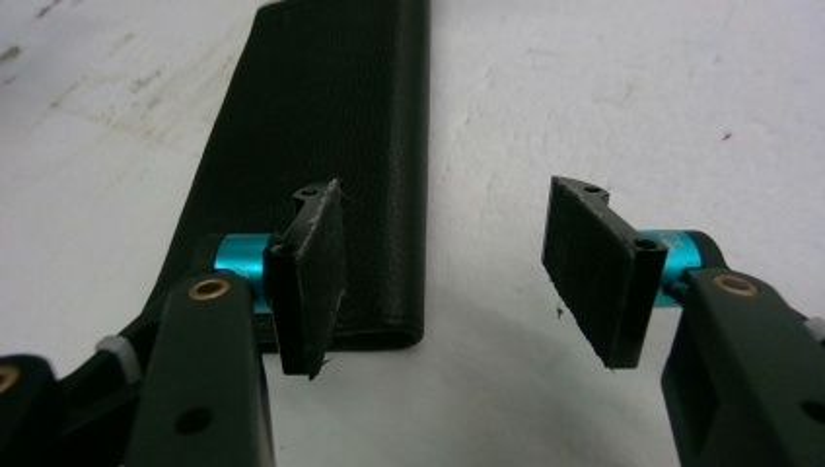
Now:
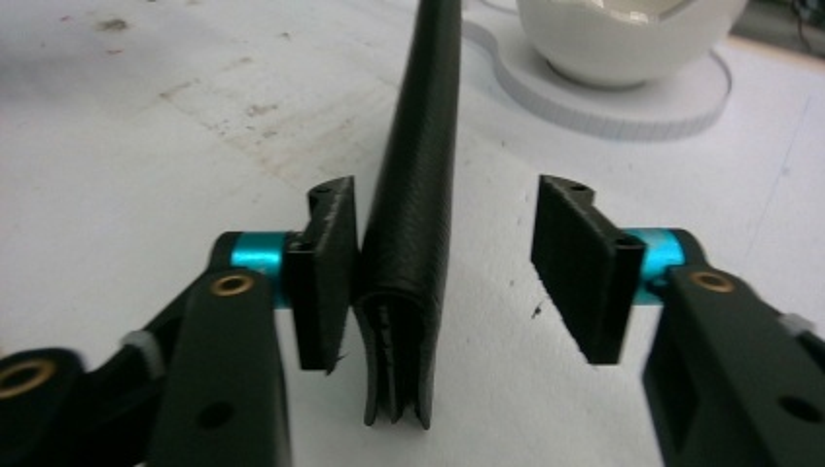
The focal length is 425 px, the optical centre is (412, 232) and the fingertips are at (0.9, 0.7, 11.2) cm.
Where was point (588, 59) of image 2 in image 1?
out of view
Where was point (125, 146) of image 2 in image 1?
[21, 169]
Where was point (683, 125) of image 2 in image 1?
out of view
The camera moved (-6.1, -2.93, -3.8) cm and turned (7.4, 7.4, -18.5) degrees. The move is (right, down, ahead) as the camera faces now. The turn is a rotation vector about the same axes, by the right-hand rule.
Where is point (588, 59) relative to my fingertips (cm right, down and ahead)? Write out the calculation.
In image 1: out of view, so can't triangulate
Estimated depth ≈ 26.0 cm
Right of the camera ≈ 10.9 cm
Down from the camera ≈ -10.7 cm
Offset = (right, down, depth) - fingertips = (10.9, -10.7, 26.0) - (0.9, 0.7, 11.2) = (10.0, -11.4, 14.8) cm
If I closed now, would that point be between the fingertips? no
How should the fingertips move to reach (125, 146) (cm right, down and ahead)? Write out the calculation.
In image 1: (21, 169)
Lens distortion: small
With the camera's turn undone = (21, 169) rotated by (-7.4, -7.4, 18.5) degrees = (-40, 77)
Shift in x = -40 - 125 = -165 px
Pixels from centre = -40 - 412 = -452 px
Depth = (focal length * move right - pixels from centre * move ahead) / shift = (425 * (-6.1) - (-452) * (-3.8)) / (-165) = (-2592.5 - 1717.6) / (-165) = -4310.1 / (-165) = 26.1 cm
Right of the camera ≈ -17.8 cm
Down from the camera ≈ -5.3 cm
Offset = (right, down, depth) - fingertips = (-17.8, -5.3, 26.1) - (0.9, 0.7, 11.2) = (-18.7, -6.0, 14.9) cm
If I closed now, would that point be between the fingertips? no
